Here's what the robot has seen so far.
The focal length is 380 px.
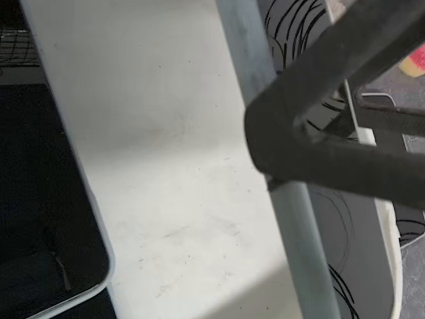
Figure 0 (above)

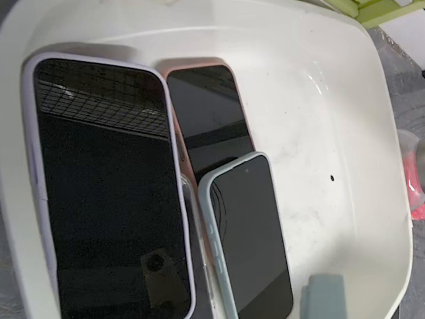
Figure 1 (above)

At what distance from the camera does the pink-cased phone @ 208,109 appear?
Approx. 30.9 cm
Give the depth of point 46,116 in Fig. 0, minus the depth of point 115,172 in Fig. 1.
-4.3 cm
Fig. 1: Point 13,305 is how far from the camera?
Approx. 23.6 cm
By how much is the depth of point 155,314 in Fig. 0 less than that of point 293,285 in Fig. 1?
13.1 cm
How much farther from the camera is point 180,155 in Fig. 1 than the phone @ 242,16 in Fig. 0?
18.4 cm
